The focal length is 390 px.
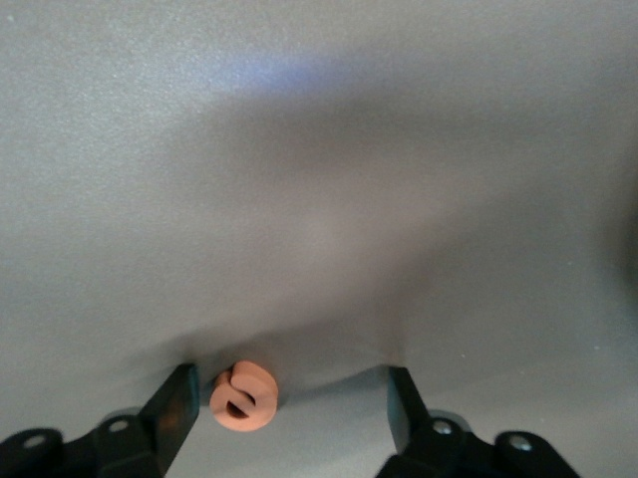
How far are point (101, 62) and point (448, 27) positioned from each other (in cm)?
10.4

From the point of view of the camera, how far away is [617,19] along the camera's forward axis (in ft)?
0.378

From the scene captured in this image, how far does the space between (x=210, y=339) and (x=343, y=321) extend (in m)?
0.050

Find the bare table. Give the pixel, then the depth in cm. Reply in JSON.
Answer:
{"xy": [319, 148], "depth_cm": 12.4}

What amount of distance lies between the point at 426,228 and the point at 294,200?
1.83 inches

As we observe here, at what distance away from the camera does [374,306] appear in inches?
5.61

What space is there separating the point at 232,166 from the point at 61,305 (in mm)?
82

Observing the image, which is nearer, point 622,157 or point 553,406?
point 622,157

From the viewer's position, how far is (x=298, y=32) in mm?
114

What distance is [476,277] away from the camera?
140mm

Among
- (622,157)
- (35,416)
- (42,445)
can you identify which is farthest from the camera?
(35,416)

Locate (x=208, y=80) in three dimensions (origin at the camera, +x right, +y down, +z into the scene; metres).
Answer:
(-0.034, -0.049, 0.117)

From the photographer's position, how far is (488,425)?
162 millimetres

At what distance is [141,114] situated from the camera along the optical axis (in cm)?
11.9

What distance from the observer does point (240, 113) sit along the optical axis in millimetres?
120

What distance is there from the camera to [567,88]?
0.396 ft

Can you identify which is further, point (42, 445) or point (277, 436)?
point (277, 436)

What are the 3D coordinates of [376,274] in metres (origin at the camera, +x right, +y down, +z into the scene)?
(0.020, 0.012, 0.139)
